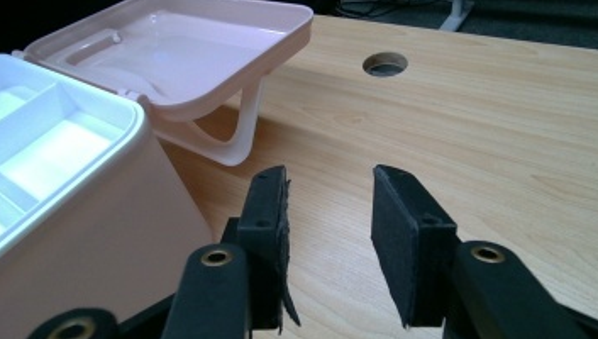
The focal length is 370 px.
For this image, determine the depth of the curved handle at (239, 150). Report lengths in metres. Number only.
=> 0.315
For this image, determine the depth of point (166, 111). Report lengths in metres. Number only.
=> 0.235
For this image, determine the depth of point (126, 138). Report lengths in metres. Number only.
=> 0.193
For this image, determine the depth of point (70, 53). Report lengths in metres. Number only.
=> 0.328
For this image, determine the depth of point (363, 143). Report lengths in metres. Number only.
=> 0.344
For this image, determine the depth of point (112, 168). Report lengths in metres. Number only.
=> 0.189
